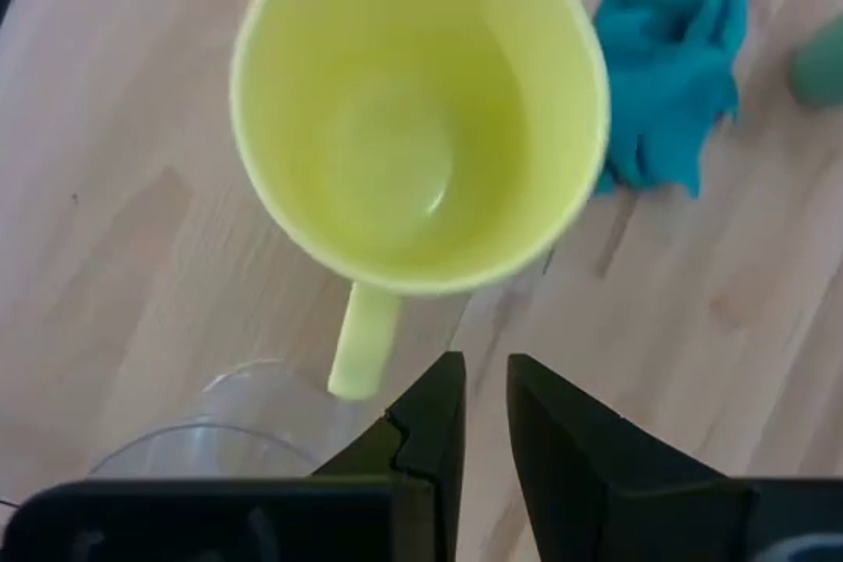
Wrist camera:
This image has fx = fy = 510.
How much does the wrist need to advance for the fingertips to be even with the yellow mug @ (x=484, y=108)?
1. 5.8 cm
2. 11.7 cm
1. 5.8 cm

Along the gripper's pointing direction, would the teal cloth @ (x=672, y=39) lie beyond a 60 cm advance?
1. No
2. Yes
1. No

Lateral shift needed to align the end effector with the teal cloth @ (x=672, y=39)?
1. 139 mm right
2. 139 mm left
1. 139 mm right

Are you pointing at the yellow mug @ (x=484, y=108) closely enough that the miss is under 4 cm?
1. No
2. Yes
1. No

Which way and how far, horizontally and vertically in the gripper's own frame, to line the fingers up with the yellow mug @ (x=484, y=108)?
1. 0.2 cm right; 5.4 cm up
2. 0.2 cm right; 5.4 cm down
1. 0.2 cm right; 5.4 cm up

